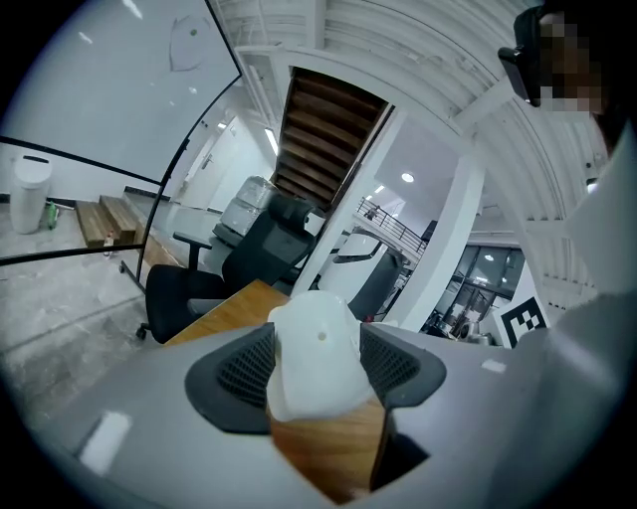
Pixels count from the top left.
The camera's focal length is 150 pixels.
Query: Need depth of the black office chair at (250, 262) from the camera.
[1] 0.58 m [2] 0.81 m
Result: 2
Query: I want to know how far the dark staircase at (324, 138) is from the camera.
[1] 1.95 m [2] 3.04 m
Result: 1
Query: Roughly how far is the dark staircase at (324, 138) from the surface at (218, 248) in the actual scene?
[1] 2.20 m [2] 1.04 m
Result: 1
Query: The surface at (197, 156) is how far from the camera?
[1] 1.99 m [2] 3.57 m
Result: 1
Query: What distance separates the surface at (249, 197) from the camera?
[1] 3.78 m [2] 1.92 m
Result: 2
Query: Are the camera and the surface at (265, 289) separated by more than 0.92 m?
[1] No [2] Yes
Result: 1
